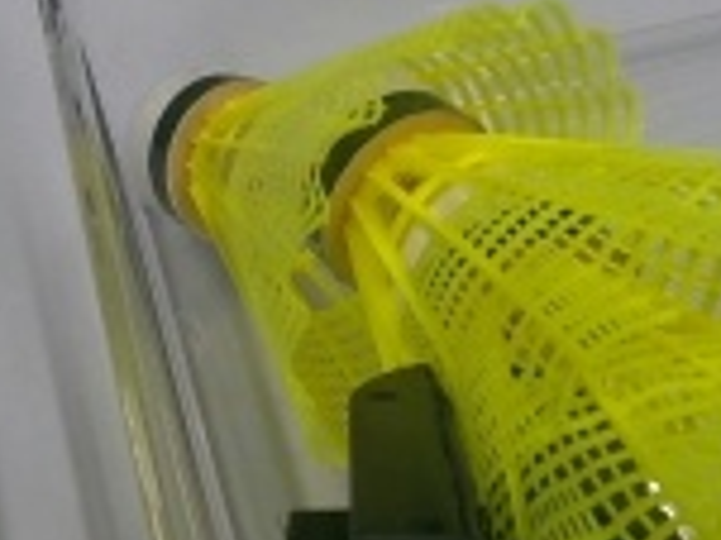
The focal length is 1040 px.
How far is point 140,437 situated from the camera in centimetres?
16.9

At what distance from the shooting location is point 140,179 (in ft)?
0.650

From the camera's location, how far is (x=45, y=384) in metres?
0.175

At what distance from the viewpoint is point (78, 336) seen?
0.591ft

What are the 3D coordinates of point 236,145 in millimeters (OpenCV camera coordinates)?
(-17, -16, 144)

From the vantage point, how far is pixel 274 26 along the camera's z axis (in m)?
0.224

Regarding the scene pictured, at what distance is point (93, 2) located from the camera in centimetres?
22.7

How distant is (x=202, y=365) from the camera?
176mm

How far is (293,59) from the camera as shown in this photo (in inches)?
8.58

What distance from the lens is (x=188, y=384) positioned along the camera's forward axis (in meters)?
0.174
